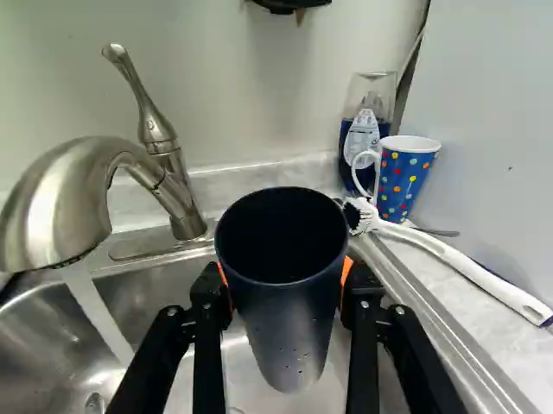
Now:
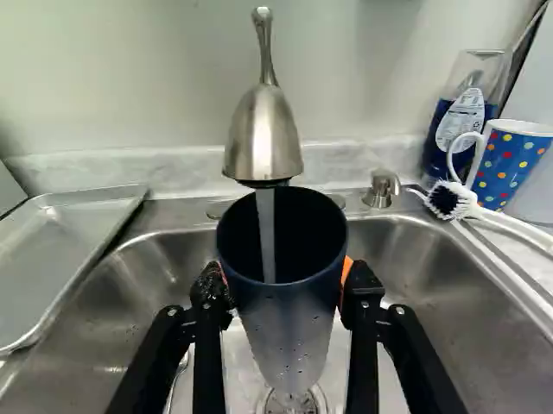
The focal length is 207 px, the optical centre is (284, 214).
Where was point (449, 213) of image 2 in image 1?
[356, 228]
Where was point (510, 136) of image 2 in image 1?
[396, 154]
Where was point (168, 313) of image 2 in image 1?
on the gripper
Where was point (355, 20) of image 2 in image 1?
[246, 45]
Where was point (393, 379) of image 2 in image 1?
[326, 398]
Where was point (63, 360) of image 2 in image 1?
out of view
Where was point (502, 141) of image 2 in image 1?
[391, 159]
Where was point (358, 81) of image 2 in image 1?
[262, 104]
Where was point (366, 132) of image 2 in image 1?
[282, 152]
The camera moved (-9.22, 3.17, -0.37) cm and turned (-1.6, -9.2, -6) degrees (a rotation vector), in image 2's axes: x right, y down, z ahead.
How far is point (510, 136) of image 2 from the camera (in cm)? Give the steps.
In image 1: (396, 154)
Lens distortion: too large to triangulate
Depth ~ 28.5 cm
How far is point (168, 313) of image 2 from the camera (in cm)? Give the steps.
In image 1: it moves with the camera, so can't triangulate
Depth ~ 11.8 cm
